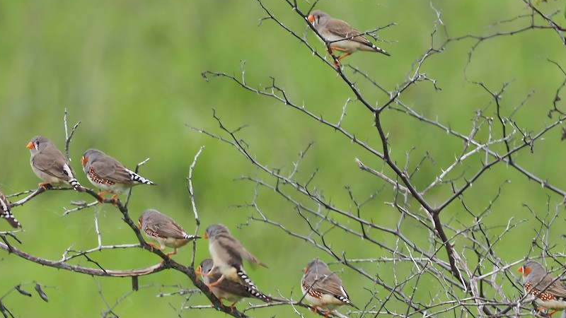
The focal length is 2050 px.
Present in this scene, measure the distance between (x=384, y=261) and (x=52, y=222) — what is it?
14.4 meters

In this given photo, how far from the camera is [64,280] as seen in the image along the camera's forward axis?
24.1m

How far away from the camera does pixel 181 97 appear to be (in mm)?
26923

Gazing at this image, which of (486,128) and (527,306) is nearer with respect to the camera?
(527,306)

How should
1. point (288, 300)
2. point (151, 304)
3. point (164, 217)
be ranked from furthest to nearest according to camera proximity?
point (151, 304) → point (164, 217) → point (288, 300)

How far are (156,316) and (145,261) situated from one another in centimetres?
67

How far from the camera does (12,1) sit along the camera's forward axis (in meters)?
29.5

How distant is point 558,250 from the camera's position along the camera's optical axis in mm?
22196

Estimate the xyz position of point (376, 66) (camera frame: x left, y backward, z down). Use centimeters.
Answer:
(-119, -2609, -117)

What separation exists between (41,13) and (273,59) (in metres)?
4.43

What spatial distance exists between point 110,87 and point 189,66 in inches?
55.4

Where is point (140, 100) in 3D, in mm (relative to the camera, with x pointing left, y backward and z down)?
(1862, -26801, -762)

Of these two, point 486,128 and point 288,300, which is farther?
point 486,128

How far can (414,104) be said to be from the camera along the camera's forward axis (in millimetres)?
25087

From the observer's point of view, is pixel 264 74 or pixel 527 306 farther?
pixel 264 74

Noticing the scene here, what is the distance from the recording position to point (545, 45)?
26.2 m

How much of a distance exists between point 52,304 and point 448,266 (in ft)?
39.9

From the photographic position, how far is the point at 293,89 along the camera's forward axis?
992 inches

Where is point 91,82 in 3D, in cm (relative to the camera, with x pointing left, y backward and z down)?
(247, -2643, -99)

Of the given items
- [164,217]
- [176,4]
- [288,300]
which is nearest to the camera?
[288,300]

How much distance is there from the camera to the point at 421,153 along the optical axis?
24625 millimetres

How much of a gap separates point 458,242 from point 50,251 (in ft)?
16.9

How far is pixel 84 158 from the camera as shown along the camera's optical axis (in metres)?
13.5
